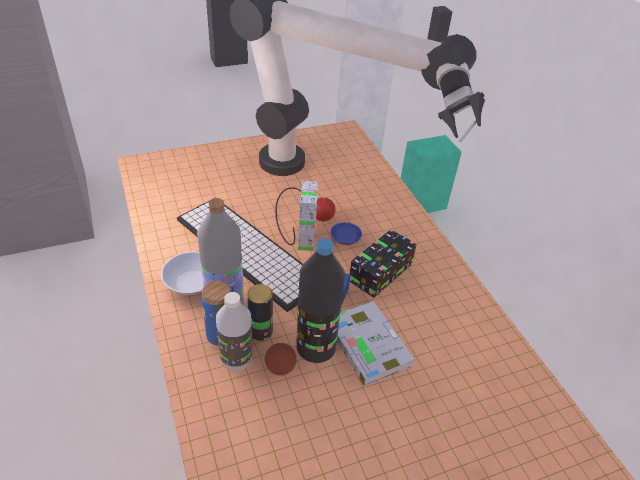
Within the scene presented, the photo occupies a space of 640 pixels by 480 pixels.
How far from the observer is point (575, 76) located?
4192 millimetres

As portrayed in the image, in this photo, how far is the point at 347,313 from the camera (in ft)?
4.315

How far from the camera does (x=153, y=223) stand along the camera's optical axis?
5.047 ft

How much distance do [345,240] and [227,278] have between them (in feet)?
1.349

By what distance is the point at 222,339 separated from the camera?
115.4cm

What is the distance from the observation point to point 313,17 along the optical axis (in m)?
1.462

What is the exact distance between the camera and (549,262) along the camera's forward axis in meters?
2.737

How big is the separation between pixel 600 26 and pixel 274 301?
476.3 centimetres

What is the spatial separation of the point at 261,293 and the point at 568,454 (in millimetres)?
680

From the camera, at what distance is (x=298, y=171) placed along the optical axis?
5.691 ft

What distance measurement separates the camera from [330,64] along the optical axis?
4.116 metres

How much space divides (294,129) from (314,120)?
76.02 inches

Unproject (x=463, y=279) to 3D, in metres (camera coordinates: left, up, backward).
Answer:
(-0.360, -0.099, -1.450)

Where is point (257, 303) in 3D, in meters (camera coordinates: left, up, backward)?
(0.128, -0.130, -1.187)

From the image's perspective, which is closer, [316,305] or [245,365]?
[316,305]

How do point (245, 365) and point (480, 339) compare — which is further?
point (480, 339)

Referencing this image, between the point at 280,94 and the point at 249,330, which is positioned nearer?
the point at 249,330

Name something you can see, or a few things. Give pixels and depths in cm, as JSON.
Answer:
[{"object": "bottle", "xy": [221, 248], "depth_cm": 115.6}]
